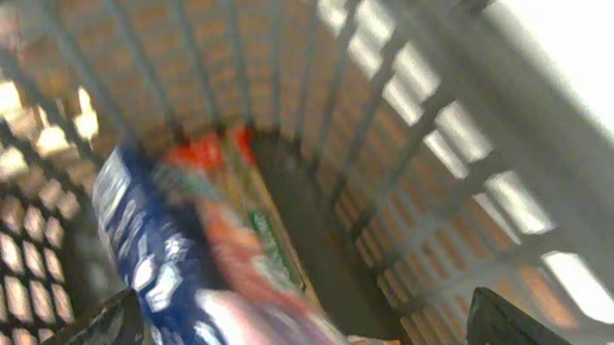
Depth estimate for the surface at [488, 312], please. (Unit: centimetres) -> About 7.8 cm
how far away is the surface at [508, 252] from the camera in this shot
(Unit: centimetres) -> About 16.7 cm
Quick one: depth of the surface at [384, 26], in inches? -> About 7.2 in
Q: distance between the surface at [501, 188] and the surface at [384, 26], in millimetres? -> About 91 mm
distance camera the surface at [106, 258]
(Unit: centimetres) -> About 34.0 cm
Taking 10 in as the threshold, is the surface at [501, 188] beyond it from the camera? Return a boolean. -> False
